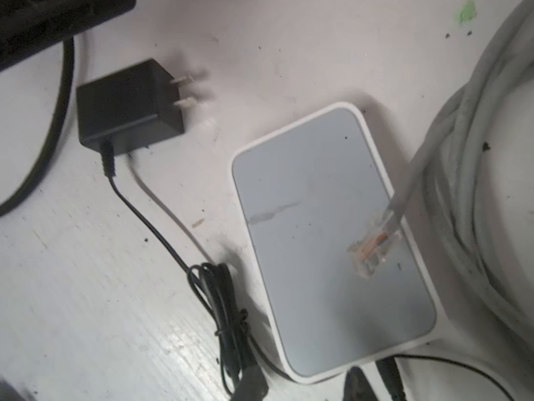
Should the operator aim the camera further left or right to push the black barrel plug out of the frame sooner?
Left
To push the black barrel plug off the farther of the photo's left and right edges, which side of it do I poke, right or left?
Right
